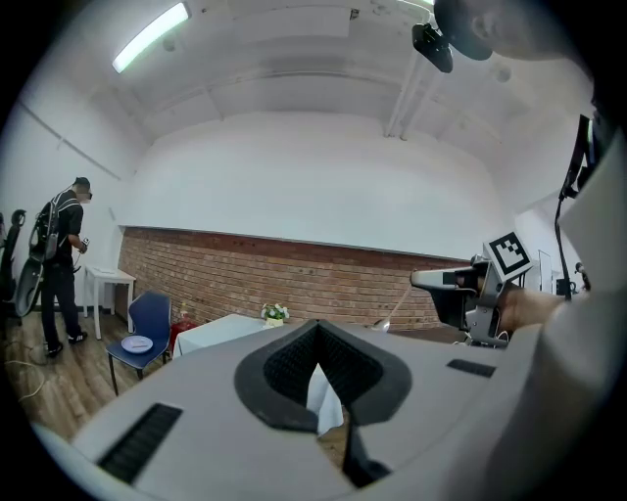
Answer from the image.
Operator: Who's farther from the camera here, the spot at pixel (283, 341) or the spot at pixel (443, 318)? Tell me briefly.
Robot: The spot at pixel (443, 318), I'd say.
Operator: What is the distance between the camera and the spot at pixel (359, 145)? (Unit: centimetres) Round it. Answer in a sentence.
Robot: I'd say 128 centimeters.
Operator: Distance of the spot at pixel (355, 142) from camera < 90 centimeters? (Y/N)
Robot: N
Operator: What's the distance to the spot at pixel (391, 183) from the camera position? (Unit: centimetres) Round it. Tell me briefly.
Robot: Maybe 120 centimeters.
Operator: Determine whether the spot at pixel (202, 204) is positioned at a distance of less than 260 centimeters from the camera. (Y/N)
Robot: Y
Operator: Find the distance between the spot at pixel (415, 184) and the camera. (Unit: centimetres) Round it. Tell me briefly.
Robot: 120 centimeters from the camera.
